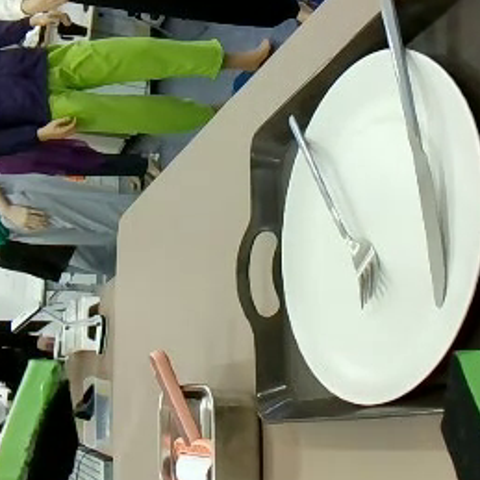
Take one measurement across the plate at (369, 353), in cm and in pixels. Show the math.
Physical size ≈ 25.2 cm
Opposite edges: (384, 50), (384, 401)
Size in pixels = 401 - 50 = 351 px
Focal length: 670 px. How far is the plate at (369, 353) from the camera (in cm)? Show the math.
Distance from the camera = focal length * physical size / size in pixels = 670 * 25.2 / 351 = 48.1 cm
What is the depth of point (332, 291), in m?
0.529
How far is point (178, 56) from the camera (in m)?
2.598
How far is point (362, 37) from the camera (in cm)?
52.0
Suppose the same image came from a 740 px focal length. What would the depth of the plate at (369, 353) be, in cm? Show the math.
Distance from the camera = focal length * physical size / size in pixels = 740 * 25.2 / 351 = 53.1 cm
